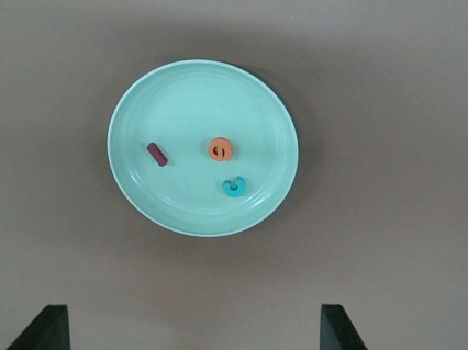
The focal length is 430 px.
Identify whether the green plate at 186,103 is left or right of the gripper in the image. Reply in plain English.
In the photo, the green plate at 186,103 is found to the left of the gripper.
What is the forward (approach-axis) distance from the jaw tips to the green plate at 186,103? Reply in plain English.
Depth-wise, along the approach, the green plate at 186,103 lies in front of the fingers by 28.6 centimeters.
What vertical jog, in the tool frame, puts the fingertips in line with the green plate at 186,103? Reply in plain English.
The up/down move of the end effector in its own frame that lines it up with the green plate at 186,103 is 8.8 centimeters up.
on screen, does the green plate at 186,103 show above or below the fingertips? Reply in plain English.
The green plate at 186,103 appears above the fingertips in the image.
